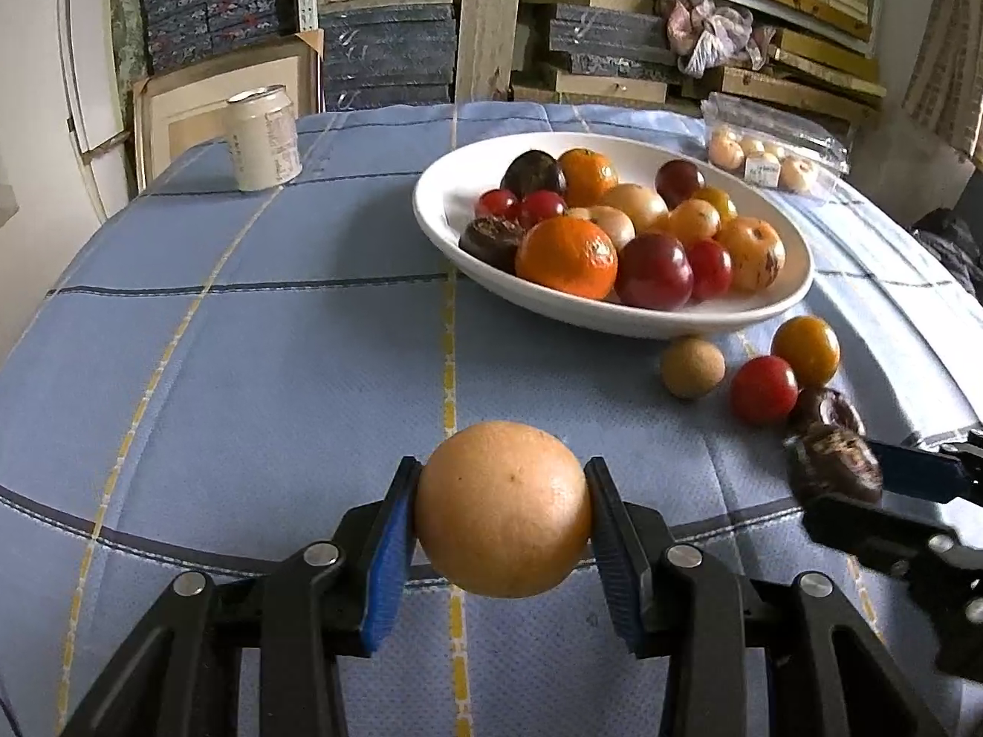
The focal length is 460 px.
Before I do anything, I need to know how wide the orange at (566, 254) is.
1.7in.
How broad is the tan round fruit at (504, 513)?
1.6in.
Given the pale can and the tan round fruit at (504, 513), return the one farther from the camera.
The pale can.
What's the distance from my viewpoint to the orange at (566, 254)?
7.3in.
